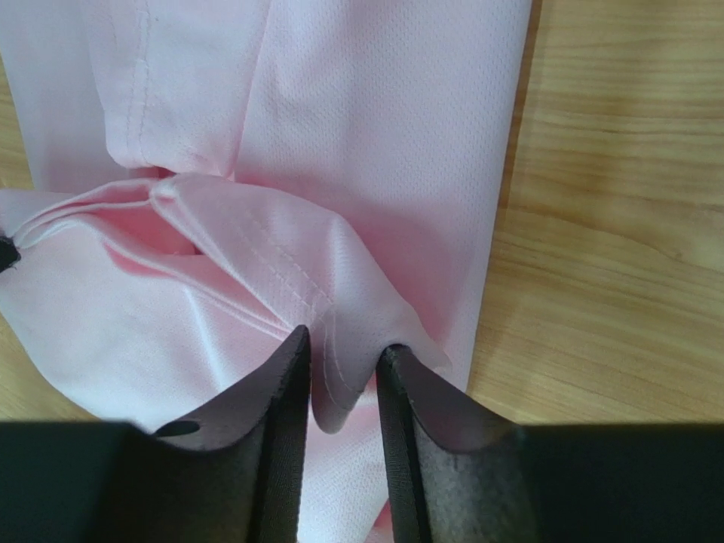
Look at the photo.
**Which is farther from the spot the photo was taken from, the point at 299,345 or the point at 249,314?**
point at 249,314

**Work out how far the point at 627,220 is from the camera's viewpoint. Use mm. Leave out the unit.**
142

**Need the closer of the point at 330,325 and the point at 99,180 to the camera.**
point at 330,325

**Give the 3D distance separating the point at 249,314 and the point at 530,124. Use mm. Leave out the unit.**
114

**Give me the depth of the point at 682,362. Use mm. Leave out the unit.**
150

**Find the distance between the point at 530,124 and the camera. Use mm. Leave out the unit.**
144

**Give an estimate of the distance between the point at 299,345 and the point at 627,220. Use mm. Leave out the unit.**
100

